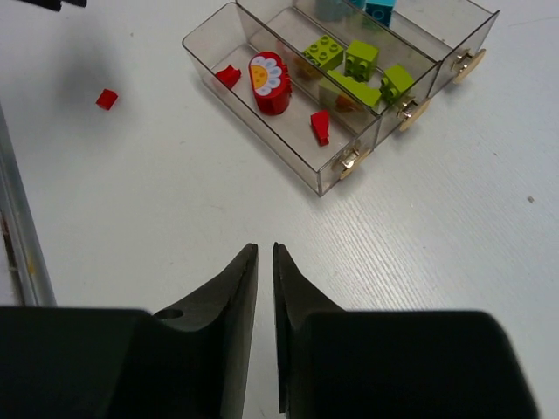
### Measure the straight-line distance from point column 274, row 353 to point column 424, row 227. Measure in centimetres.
19.0

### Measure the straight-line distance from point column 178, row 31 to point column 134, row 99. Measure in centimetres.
11.4

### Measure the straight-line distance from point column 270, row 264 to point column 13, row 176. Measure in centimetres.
35.6

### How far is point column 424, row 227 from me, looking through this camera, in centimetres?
33.7

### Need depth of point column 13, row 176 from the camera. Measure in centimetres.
43.3

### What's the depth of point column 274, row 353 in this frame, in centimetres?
32.3

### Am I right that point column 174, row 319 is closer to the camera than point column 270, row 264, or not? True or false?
true

